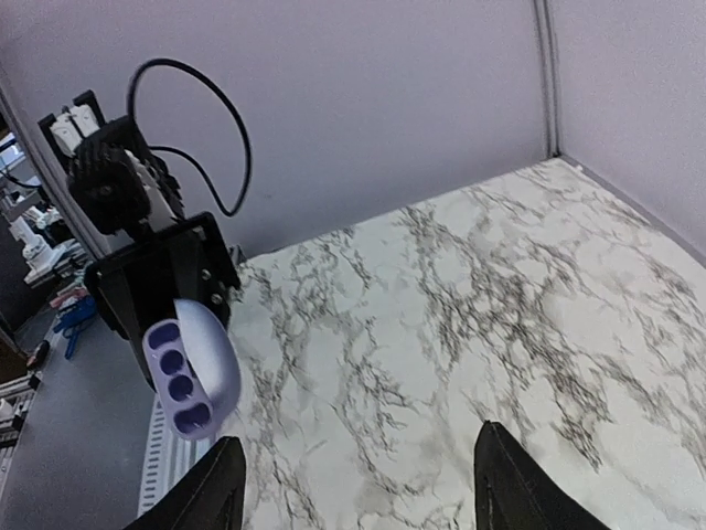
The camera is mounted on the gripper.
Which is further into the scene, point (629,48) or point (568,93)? Point (568,93), I'd say.
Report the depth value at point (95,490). About 390 millimeters.
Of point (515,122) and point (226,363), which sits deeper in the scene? Point (515,122) is further away.
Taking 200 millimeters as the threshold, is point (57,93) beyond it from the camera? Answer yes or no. Yes.
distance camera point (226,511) Somewhere near 80 millimeters.
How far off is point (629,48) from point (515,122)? About 318 millimeters.
